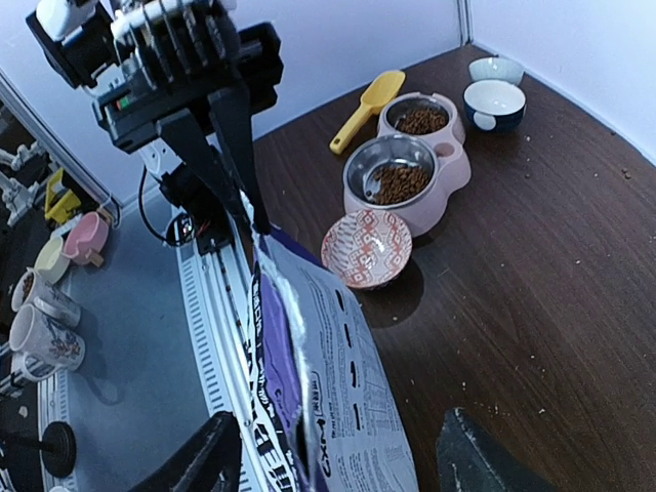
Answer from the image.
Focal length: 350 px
Query: What's the depth of the bag near [338, 349] in this frame (cm)? Use a full sentence.
Result: Seen from the camera, the bag near [338, 349] lies at a depth of 21.3 centimetres.
Query: What's the depth of the surface at [591, 478] in this frame (cm)? Use a full sentence.
Result: Seen from the camera, the surface at [591, 478] lies at a depth of 24.9 centimetres.
Query: What's the depth of the surface at [465, 154] in this frame (cm)? Use a full sentence.
Result: Seen from the camera, the surface at [465, 154] lies at a depth of 49.8 centimetres.
